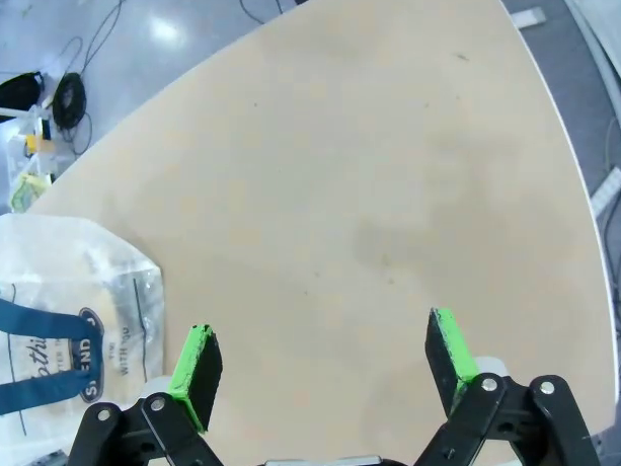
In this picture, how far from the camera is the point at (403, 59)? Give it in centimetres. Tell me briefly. Roughly 36.4 cm from the viewpoint.
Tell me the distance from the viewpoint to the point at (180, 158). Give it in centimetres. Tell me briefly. Close to 47.2 cm.
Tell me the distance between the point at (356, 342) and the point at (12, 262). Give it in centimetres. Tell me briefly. Around 40.4 cm.
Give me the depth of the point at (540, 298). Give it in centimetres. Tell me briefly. Estimated at 32.4 cm.
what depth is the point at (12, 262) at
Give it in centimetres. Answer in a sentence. I'd estimate 31.9 cm.
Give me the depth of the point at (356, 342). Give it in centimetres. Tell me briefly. 39.6 cm, roughly.
